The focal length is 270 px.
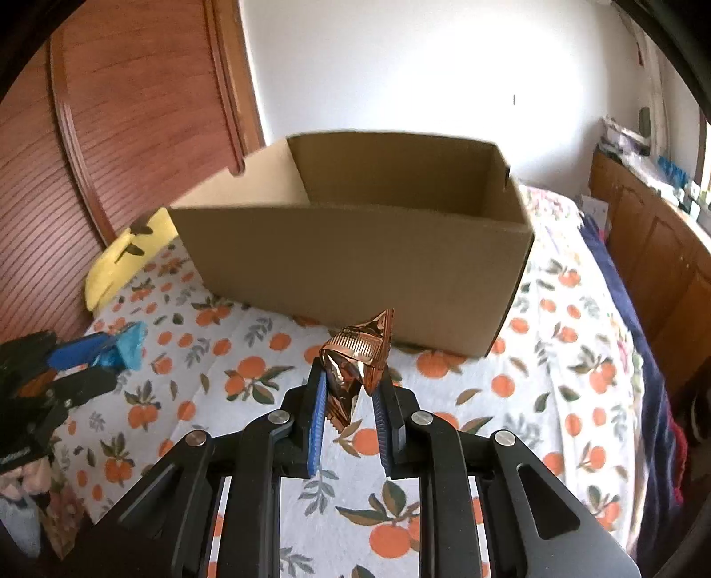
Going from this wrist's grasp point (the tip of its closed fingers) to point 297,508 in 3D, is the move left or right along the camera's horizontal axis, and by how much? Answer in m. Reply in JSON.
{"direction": "left", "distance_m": 0.035}

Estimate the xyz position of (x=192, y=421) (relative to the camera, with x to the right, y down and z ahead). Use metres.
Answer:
(-0.132, 0.108, 0.187)

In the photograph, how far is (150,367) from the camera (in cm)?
22.9

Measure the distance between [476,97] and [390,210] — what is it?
1859mm

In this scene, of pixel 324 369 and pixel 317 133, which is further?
pixel 317 133

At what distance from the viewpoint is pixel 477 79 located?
3.913 feet

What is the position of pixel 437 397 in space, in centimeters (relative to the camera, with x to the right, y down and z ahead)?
(6.7, 7.7, 18.7)

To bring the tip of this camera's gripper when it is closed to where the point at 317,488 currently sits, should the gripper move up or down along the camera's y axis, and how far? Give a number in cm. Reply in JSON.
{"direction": "down", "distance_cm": 9.2}

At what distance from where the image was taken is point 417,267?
16.4cm

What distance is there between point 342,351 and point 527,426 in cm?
16.2

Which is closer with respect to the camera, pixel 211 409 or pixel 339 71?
pixel 211 409

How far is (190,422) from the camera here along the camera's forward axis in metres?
0.186

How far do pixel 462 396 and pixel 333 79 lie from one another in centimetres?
205.0

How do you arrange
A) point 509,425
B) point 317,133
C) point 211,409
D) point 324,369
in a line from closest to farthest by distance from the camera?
point 324,369 < point 509,425 < point 211,409 < point 317,133

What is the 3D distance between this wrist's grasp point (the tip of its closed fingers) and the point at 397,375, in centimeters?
8.9

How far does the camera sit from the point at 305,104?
1669 millimetres

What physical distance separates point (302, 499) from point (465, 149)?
388 millimetres

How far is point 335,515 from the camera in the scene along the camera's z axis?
5.22 inches

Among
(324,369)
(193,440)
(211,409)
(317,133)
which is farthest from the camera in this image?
(317,133)

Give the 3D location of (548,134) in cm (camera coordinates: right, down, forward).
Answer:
(135.2, -108.2, 123.5)

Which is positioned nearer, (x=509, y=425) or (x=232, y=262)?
(x=509, y=425)

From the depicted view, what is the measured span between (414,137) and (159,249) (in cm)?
59.2

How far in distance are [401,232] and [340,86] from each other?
1.963 m

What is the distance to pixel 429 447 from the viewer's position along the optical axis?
68 millimetres

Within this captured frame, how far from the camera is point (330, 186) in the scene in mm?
398

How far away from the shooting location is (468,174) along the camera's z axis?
0.304 meters

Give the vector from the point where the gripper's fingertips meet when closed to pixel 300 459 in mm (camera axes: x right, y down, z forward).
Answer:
(-15, 10, -63)
